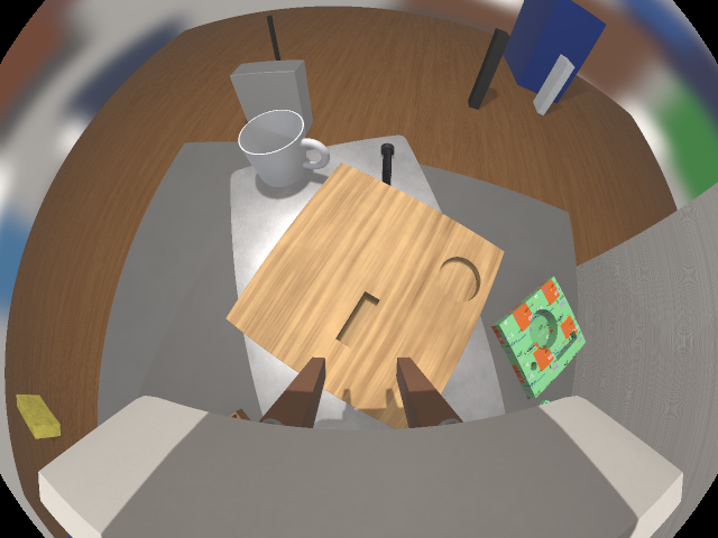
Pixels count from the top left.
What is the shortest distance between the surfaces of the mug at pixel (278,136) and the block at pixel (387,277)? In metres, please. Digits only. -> 0.014
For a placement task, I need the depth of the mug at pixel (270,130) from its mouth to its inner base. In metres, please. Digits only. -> 0.068
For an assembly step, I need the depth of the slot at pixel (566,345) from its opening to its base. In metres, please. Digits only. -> 0.011
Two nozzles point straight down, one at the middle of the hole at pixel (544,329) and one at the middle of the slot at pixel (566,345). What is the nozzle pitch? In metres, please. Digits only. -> 0.046
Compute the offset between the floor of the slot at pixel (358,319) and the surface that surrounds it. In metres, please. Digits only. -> 0.019
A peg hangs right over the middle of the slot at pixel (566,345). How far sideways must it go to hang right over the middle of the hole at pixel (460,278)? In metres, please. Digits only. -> 0.178
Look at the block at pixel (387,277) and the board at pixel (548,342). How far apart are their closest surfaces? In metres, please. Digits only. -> 0.033
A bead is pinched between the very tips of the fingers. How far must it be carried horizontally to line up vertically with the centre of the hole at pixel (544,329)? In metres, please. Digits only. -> 0.221
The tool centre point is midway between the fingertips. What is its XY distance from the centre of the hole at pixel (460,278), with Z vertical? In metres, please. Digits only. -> 0.125
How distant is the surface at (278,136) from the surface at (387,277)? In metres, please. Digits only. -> 0.241
